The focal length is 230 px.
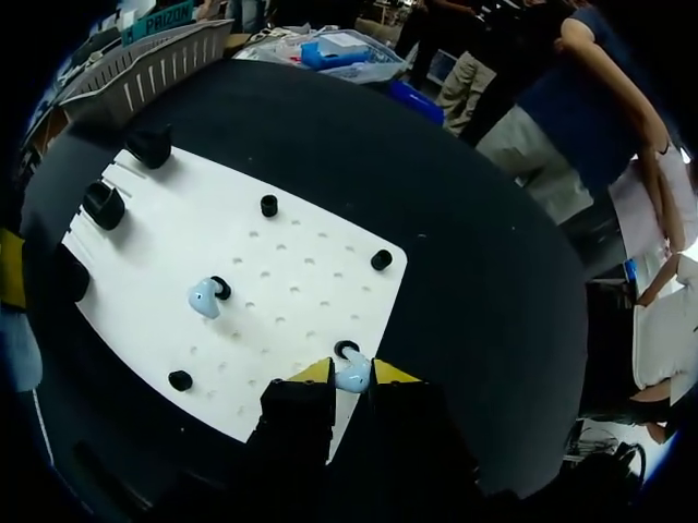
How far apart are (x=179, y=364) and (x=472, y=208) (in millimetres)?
286

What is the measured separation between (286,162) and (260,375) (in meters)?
0.158

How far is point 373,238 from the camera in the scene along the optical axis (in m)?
0.156

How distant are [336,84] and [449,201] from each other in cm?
21.8

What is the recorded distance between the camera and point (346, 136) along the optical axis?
0.644 feet

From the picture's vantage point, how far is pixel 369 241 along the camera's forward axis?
155 millimetres

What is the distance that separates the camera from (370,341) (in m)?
0.136

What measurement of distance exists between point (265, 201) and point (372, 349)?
0.371ft

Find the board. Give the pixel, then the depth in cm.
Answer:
[305, 239], 14.3 cm

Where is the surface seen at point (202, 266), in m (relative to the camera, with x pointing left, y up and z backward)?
(0.092, 0.004, -0.119)

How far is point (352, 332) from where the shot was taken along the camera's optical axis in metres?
0.134

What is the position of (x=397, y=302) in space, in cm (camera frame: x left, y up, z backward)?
(-3.1, -2.0, -15.8)

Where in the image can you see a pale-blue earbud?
(351, 378)

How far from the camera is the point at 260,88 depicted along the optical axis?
193mm

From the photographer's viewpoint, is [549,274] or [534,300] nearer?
[534,300]

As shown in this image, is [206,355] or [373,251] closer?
[206,355]

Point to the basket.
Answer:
(165,60)

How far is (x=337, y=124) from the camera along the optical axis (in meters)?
0.199

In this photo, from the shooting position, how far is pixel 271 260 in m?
0.132
